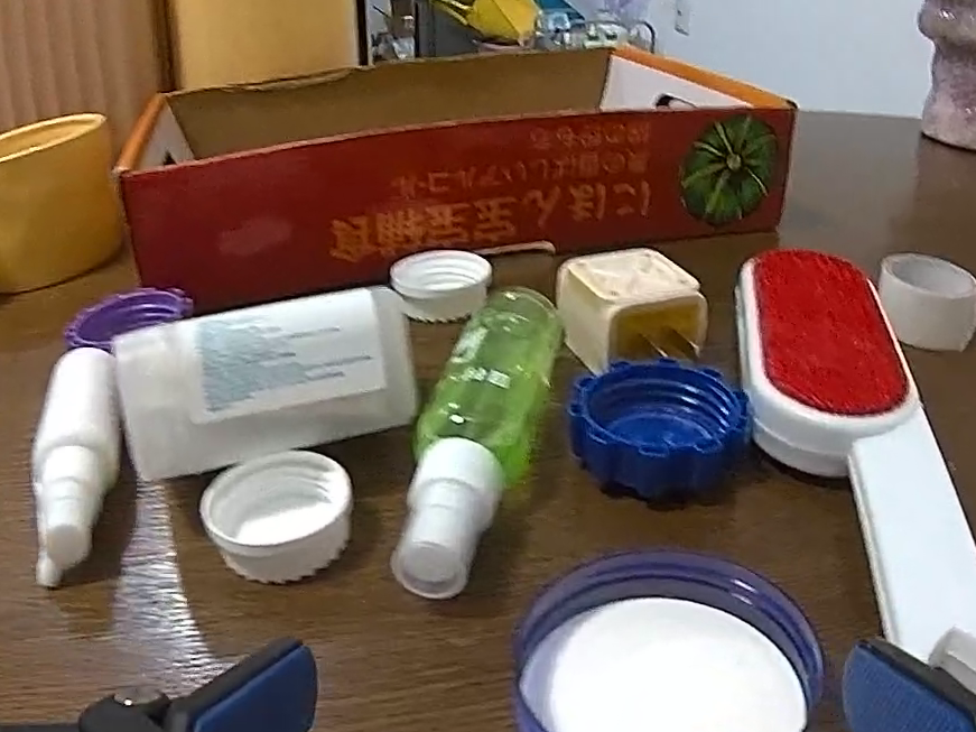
Question: Let's figure out how wide the blue cap at pixel (638,414) is. Write numbers in words.
Answer: two inches

Question: 3 inches of clearance, enough for the green bottle at pixel (488,404)?
Answer: yes

Question: Give the depth of the white bottle at pixel (77,448) relative to the camera. Write numbers in words.
Answer: nine inches

Question: What's the depth to the green bottle at pixel (488,404)? Write numbers in words.
Answer: nine inches

Question: how far away is the white bottle at pixel (77,448) from the green bottle at pixel (488,404)
Write numbers in words.
Answer: five inches

